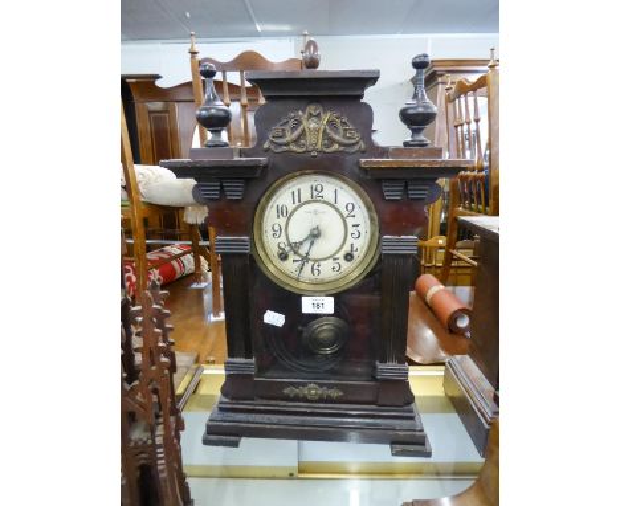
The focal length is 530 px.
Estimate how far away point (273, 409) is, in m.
0.778
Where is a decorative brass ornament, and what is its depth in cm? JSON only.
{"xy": [314, 133], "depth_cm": 70.3}
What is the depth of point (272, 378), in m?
0.775
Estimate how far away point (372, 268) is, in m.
0.737
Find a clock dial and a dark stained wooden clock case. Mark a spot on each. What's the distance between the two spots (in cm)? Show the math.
Clock dial: at (315, 233), depth ≈ 72.6 cm
Dark stained wooden clock case: at (361, 311), depth ≈ 75.3 cm
Offset across the image ≈ 12.6 cm
Depth offset = 75.3 − 72.6 = 2.7 cm
Distance = √(offset across the image² + depth offset²) = √(12.6² + 2.7²) = 12.9 cm
